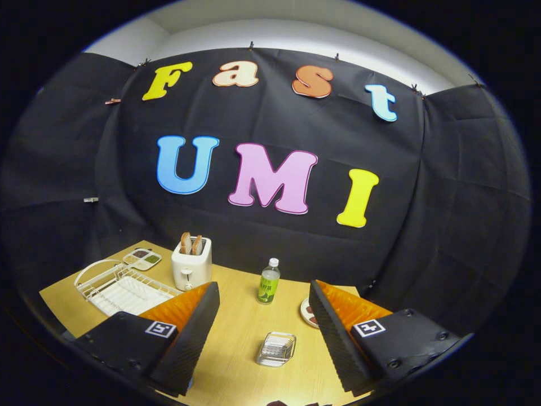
Query: Of the spot at column 129, row 246 and the small tray seen at column 142, row 258, which one is farther from the camera?
Result: Probably the spot at column 129, row 246.
Query: From this vantage point, how far off is the white toaster seen at column 191, row 263?
Result: Depth: 50.7 centimetres.
Query: Need depth of the green-labelled bottle seen at column 269, row 282 from the camera.
Result: It's 52.2 centimetres away.
Query: What's the as-the-crow-flies distance from the green-labelled bottle seen at column 269, row 282 to the white toaster seen at column 191, row 263?
Result: The distance is about 25.2 centimetres.
Query: Tell me the distance from the viewpoint to the plate seen at column 307, row 313.
Result: Estimated at 50.1 centimetres.
Query: Estimate depth: the spot at column 204, row 280.
Result: Close to 54.7 centimetres.
